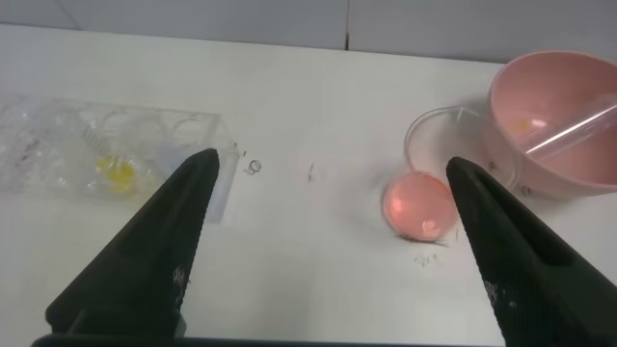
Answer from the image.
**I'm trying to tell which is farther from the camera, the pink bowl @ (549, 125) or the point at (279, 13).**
the point at (279, 13)

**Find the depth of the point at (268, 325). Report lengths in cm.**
roughly 27.1 cm

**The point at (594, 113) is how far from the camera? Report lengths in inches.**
roughly 12.1 in

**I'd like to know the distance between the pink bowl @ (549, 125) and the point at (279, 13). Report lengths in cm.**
roughly 33.3 cm

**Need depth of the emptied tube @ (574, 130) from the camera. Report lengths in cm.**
roughly 32.1 cm

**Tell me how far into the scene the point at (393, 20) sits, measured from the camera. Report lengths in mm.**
roughly 369 mm

